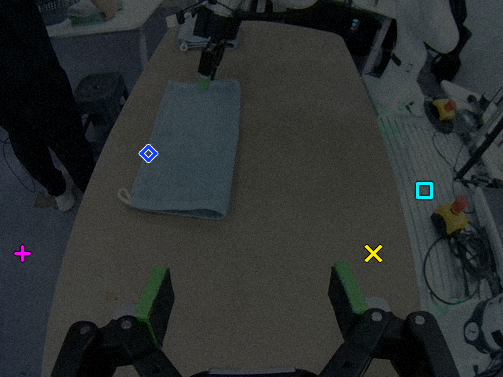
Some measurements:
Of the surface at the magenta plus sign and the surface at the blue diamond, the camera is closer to the surface at the blue diamond.
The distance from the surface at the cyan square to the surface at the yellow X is 0.42 m.
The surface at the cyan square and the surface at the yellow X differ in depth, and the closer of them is the surface at the yellow X.
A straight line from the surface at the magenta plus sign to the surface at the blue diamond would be 1.33 m long.
